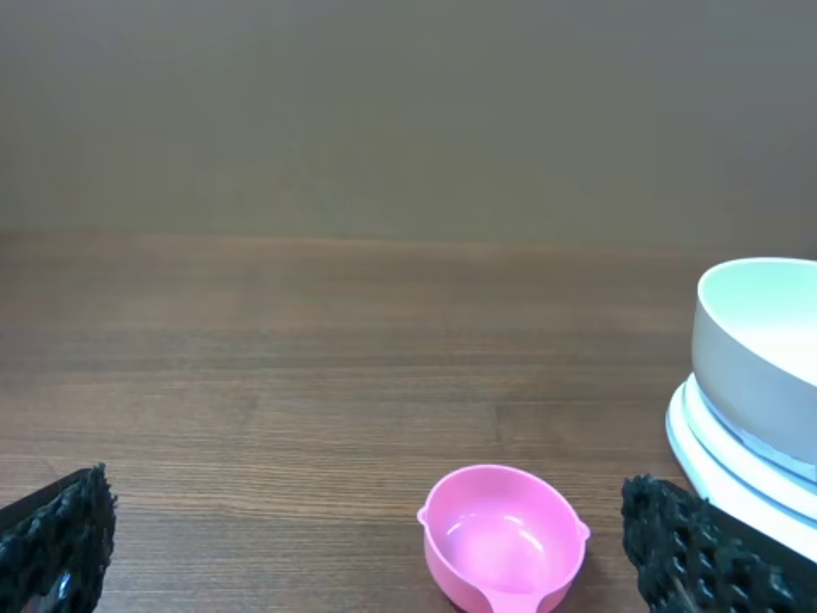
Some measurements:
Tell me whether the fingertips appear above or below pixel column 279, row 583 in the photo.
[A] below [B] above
B
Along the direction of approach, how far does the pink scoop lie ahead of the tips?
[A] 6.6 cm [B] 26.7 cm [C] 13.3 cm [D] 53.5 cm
C
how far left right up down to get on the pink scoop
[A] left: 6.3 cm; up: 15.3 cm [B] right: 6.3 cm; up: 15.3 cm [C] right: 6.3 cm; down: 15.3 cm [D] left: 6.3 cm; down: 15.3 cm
C
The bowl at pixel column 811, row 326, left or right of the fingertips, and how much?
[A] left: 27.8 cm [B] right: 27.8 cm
B
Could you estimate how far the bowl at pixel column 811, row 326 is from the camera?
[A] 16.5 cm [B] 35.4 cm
B
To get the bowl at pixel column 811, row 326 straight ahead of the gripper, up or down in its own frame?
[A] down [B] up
A
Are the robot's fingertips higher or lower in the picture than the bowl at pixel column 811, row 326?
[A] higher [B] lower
B
